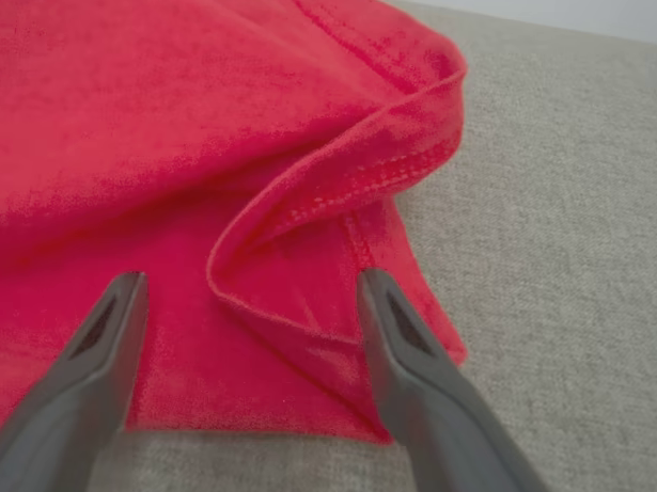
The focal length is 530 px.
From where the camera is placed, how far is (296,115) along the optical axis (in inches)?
5.06

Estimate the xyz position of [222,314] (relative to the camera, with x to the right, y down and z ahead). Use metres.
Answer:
(-0.026, 0.017, 0.125)

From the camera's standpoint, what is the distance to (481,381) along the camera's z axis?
0.425 ft

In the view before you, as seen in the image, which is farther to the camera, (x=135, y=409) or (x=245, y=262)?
(x=245, y=262)

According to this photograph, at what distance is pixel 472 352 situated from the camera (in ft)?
0.44

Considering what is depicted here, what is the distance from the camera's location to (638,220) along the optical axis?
0.18 meters

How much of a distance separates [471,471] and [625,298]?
0.368 feet

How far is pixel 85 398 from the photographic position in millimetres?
76

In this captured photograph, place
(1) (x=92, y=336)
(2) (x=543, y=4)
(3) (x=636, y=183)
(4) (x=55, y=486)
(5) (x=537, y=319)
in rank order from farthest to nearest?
(2) (x=543, y=4), (3) (x=636, y=183), (5) (x=537, y=319), (1) (x=92, y=336), (4) (x=55, y=486)

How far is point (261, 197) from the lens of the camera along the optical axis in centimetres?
11.9

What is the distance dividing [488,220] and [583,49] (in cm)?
17.7

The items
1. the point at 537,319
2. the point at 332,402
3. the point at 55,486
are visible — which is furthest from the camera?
the point at 537,319

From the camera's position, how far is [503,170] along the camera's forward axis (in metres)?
0.19

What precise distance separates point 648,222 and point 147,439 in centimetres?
17.1

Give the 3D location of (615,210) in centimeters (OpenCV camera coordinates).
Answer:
(9.5, -1.1, 18.5)

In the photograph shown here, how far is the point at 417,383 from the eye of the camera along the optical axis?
83 mm

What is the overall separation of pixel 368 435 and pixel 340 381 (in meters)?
0.01

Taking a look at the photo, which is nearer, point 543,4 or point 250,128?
point 250,128

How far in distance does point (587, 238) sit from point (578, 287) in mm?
23

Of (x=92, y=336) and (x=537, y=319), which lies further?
(x=537, y=319)

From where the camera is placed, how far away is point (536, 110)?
0.23 meters

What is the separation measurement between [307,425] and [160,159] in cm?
6.9

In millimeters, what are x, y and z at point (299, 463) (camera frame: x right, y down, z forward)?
(-6, 47, 110)
